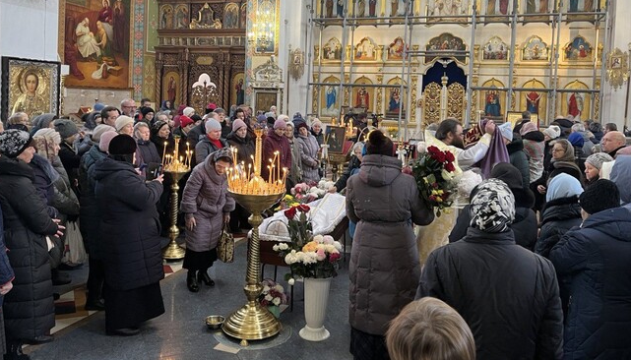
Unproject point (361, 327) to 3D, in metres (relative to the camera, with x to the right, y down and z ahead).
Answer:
(0.35, 1.10, 4.46)

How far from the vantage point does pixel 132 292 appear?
17.2 ft

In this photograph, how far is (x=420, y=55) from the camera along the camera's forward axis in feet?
65.9

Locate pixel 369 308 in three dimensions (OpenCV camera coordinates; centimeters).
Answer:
(40, 95, 442)

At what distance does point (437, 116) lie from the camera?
789 inches

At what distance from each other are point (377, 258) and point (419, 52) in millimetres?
16274

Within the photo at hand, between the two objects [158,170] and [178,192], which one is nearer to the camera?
[158,170]

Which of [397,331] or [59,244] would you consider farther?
[59,244]

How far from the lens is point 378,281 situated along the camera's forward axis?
173 inches

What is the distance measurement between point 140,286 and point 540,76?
16691 mm

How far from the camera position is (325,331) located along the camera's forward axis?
5514 mm

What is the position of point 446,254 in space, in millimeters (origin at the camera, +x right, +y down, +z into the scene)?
(648, 368, 2951)

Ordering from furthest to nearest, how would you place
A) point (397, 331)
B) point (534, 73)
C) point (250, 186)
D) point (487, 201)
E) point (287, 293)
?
point (534, 73), point (287, 293), point (250, 186), point (487, 201), point (397, 331)

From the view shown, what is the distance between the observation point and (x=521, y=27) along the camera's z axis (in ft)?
62.9

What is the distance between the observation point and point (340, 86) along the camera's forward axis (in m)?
20.2

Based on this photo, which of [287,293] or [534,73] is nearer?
[287,293]

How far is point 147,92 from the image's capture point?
23238 millimetres

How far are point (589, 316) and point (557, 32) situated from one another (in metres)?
16.2

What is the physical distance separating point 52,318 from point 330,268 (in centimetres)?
233

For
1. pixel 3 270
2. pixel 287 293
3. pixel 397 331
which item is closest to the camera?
pixel 397 331

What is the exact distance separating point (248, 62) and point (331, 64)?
2933 mm

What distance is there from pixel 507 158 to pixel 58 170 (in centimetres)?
465

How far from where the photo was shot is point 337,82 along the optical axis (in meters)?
20.9
